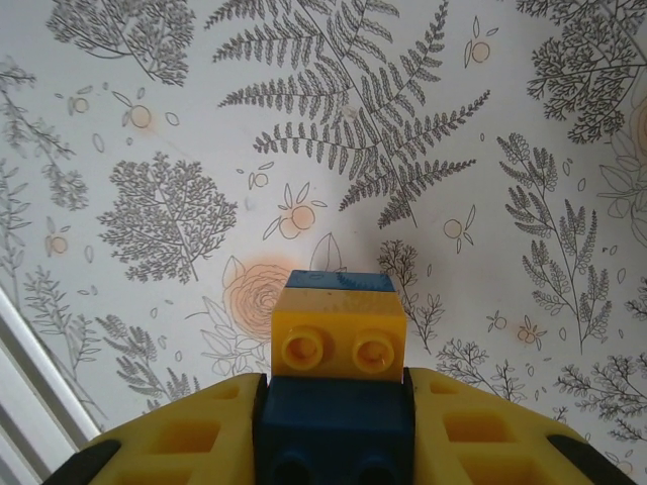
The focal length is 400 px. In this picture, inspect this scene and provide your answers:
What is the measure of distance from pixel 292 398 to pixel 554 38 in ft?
0.553

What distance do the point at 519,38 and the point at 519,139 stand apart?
0.040 meters

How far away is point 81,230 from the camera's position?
18.0 centimetres

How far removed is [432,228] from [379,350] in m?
0.099

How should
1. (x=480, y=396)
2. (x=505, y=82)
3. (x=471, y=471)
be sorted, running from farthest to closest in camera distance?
(x=505, y=82) → (x=480, y=396) → (x=471, y=471)

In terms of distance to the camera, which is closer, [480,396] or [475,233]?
[480,396]

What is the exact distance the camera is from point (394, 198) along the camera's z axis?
0.570ft

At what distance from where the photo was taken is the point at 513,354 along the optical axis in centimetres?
19.0

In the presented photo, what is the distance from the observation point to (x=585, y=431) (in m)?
0.199

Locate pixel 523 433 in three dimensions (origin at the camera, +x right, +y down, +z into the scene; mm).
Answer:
(33, 32, 66)

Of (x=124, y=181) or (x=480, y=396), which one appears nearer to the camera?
(x=480, y=396)

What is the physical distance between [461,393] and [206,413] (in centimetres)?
5.0

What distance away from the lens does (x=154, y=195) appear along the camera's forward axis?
0.576 ft

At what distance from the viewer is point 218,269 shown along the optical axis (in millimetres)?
183

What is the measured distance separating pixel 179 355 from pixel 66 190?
3.64 inches

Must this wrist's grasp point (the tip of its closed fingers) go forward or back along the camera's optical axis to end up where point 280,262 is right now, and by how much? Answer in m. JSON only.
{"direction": "forward", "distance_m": 0.088}

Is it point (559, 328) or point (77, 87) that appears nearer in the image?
point (77, 87)

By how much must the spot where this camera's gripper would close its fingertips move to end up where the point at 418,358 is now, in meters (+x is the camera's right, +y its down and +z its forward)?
(0.043, 0.021, 0.098)

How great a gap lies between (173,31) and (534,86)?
150 millimetres

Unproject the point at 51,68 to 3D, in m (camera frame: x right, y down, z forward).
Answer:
(-0.116, -0.073, 0.164)

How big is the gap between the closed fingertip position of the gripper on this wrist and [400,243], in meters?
0.097

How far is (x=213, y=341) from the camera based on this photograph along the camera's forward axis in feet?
0.629

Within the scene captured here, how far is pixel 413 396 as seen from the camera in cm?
7.9

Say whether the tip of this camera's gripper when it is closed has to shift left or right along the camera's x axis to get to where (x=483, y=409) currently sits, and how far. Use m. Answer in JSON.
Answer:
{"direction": "right", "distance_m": 0.028}

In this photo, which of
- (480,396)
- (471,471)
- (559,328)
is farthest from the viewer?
(559,328)

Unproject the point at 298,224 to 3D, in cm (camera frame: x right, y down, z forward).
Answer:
(-1.2, -0.8, 17.7)

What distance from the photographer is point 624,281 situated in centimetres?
18.0
